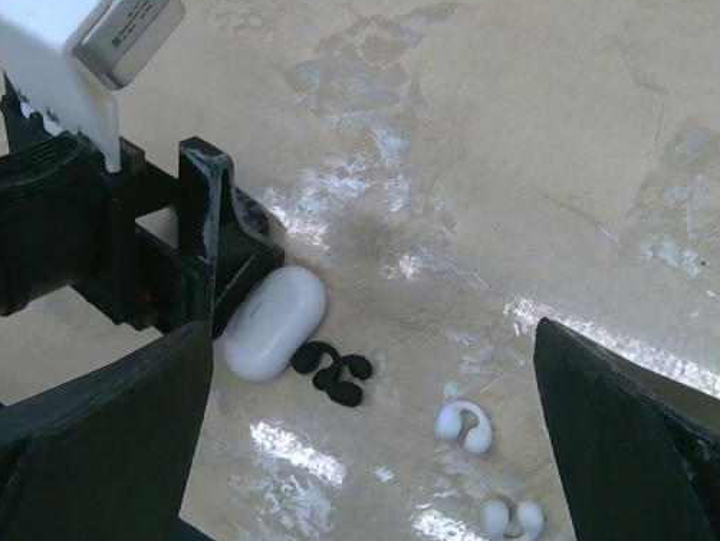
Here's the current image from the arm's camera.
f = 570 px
Question: Between the surface at (199,476) and the surface at (53,400), what's the distance?
Answer: 24.5 cm

Question: Would you say the surface at (79,75) is behind the surface at (199,476), depth-wise, from the camera's view? Answer yes or no.
Answer: no

Question: 20 cm — is the surface at (587,420) closer than that to the camera? Answer yes or no.
Answer: yes

